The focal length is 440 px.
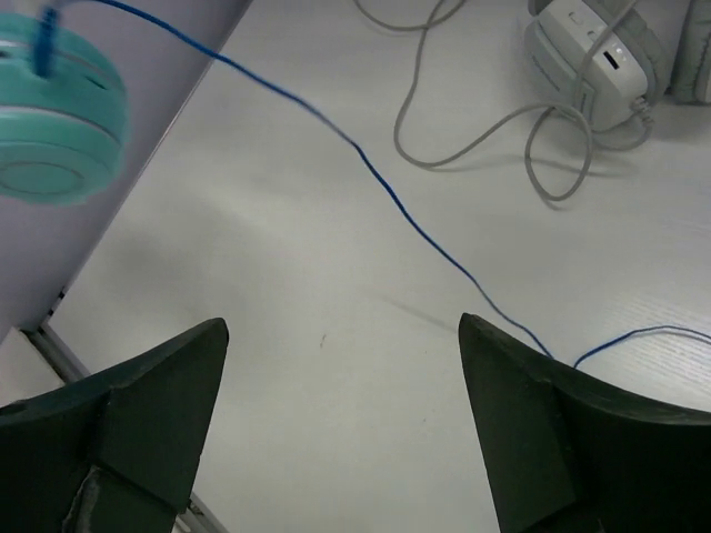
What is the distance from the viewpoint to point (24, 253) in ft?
2.095

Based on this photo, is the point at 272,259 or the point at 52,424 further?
the point at 272,259

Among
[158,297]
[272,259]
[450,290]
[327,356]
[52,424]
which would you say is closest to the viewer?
[52,424]

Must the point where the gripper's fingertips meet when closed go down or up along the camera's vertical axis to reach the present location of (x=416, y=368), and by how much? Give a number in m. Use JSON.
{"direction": "down", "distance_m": 0.061}

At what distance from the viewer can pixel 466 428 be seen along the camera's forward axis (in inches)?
12.84

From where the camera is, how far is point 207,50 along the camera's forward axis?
73.2cm

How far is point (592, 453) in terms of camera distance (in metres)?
0.066

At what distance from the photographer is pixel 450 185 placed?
1.338 feet

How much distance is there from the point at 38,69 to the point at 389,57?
40.6cm

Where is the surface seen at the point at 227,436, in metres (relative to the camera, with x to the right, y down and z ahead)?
(-0.125, 0.160, 0.418)

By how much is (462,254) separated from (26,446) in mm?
347

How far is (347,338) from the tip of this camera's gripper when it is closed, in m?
0.254

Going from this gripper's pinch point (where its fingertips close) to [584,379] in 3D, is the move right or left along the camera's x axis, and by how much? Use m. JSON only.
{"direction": "right", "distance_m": 0.052}

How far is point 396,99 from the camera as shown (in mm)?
478

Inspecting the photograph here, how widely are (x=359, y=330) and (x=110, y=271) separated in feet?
1.319

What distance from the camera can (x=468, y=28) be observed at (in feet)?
1.534

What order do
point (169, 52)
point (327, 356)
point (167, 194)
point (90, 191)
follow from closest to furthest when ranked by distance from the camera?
point (90, 191), point (327, 356), point (167, 194), point (169, 52)

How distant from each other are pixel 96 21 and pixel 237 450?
2.002ft

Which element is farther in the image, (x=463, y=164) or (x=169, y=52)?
(x=169, y=52)

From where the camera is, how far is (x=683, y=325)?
0.947 feet

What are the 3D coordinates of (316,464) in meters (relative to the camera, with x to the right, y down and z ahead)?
(-0.035, 0.164, 0.368)

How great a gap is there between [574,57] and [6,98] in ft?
1.080

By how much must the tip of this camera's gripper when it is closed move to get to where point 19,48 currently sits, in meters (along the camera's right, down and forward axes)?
(-0.128, -0.106, 0.022)

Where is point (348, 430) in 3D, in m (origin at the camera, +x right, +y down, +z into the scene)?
(-0.008, 0.134, 0.367)

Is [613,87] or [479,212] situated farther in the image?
[479,212]

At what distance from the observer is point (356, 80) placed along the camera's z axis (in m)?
0.517

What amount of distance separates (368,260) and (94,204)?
50.9 centimetres
